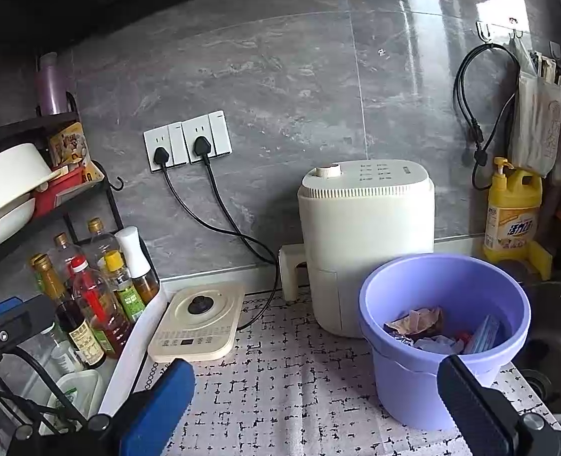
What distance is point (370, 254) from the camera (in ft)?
1.321

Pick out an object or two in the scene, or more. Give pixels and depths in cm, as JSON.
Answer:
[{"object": "detergent bottle", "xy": [512, 213], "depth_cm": 52.0}, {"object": "air fryer", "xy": [365, 238], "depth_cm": 39.7}, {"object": "patterned cloth", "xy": [315, 453], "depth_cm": 29.9}, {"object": "purple bucket", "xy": [415, 393], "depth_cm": 25.6}, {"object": "wall", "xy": [264, 78], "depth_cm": 53.7}]

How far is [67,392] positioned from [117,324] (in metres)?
0.178

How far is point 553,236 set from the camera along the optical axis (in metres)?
0.544

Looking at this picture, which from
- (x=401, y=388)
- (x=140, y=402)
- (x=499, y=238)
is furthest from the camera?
(x=499, y=238)

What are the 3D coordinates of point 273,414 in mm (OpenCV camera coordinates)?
(-15, 255, 369)

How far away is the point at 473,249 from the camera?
2.056 ft

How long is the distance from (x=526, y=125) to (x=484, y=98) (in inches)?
4.20

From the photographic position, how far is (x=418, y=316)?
14.27 inches

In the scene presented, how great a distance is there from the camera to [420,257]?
1.215 feet

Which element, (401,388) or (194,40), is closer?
(401,388)

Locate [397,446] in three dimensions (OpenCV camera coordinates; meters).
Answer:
(0.136, 0.260, 0.281)

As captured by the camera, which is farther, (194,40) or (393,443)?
(194,40)

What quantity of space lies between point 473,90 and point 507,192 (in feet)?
0.753

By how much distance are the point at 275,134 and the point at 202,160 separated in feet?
0.499

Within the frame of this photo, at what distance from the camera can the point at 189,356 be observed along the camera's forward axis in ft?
1.564

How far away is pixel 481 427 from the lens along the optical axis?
59 mm

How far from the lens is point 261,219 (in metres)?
0.642
